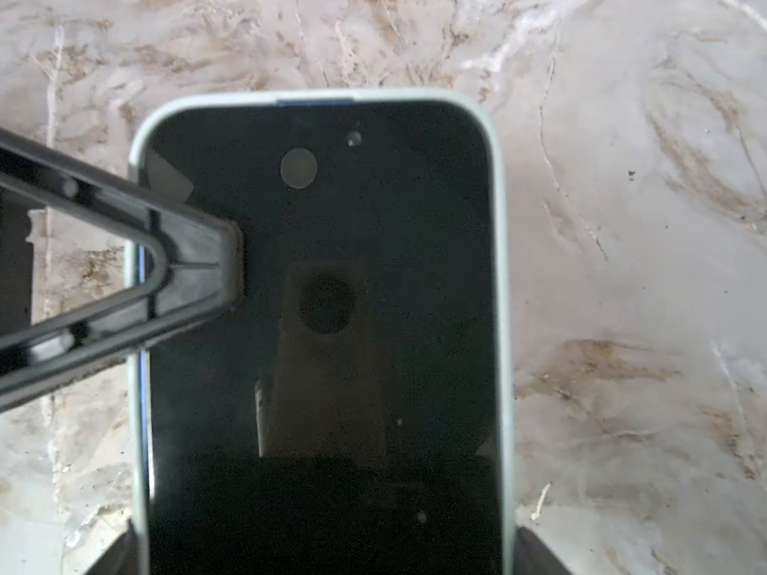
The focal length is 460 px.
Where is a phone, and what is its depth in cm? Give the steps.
Position in the image: (320, 416)
Edge pixels: (131, 398), (511, 396)
Size in the image = √((511 − 131)² + (398 − 396)²) = 380 px
Real size ≈ 7.5 cm
Depth = focal length × real size / size in the image = 460 × 7.5 / 380 = 9.1 cm
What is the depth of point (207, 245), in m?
0.09
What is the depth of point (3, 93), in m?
0.37
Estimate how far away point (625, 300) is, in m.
0.25
